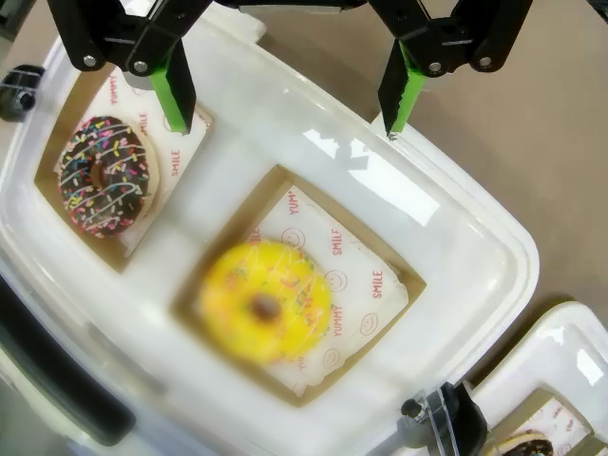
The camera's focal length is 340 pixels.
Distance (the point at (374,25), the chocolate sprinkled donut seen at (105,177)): 0.232 m
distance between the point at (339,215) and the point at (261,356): 0.118 m
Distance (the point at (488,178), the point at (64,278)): 0.399 m
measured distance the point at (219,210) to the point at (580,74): 0.334 m
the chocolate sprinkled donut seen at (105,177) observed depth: 0.228 m
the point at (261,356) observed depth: 0.237 m
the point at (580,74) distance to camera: 0.208 m
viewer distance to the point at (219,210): 0.261 m
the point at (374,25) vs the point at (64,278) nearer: The point at (374,25)
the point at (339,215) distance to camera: 0.249 m
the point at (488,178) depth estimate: 0.236 m
